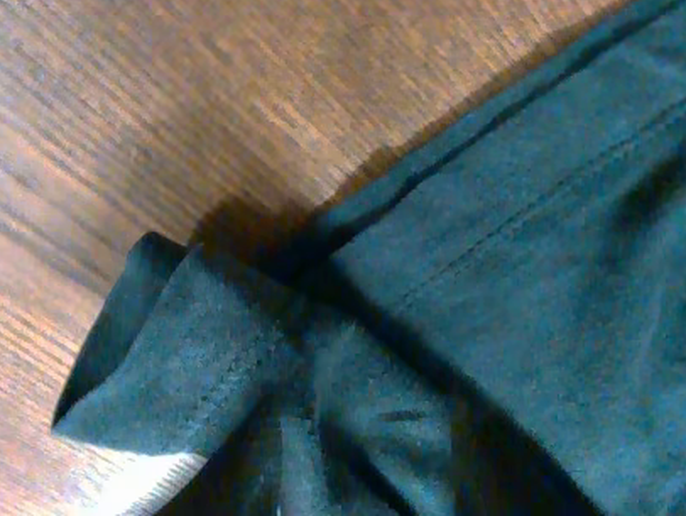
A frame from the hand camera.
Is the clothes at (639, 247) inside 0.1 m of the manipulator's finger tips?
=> Yes.
